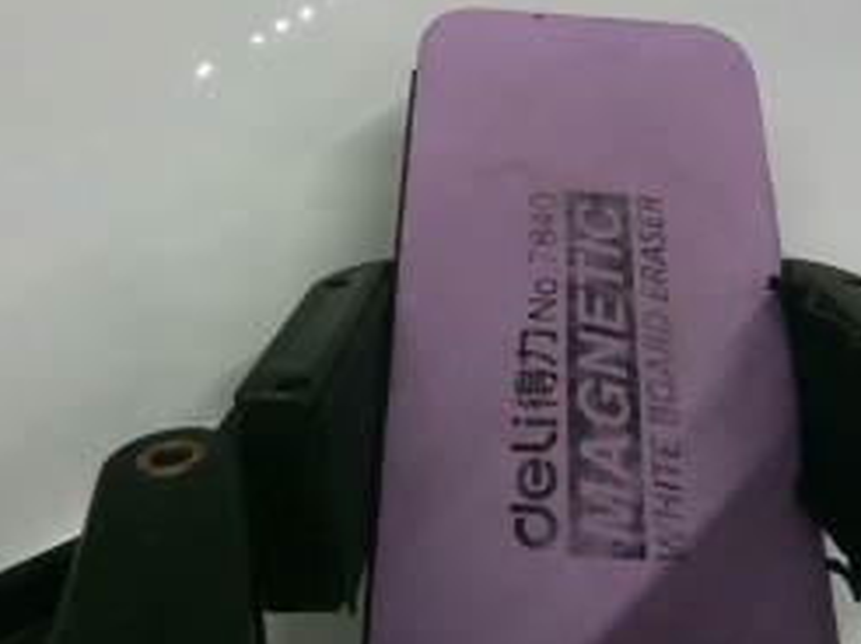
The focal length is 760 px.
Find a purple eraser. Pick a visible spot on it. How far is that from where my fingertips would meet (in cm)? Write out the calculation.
Where the fingertips would meet: at (579, 345), depth ≈ 11.4 cm
Purple eraser: at (600, 582), depth ≈ 7.6 cm
Ahead = object depth - fingertip depth = 7.6 - 11.4 = -3.8 cm
Right of the fingertips ≈ -0.1 cm
Down from the fingertips ≈ 2.1 cm
Distance = sqrt(ahead^2 + right^2 + down^2) = sqrt((-3.8)^2 + (-0.1)^2 + 2.1^2) = 4.3 cm
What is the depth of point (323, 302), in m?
0.084
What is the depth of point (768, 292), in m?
0.090
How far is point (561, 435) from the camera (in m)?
0.081
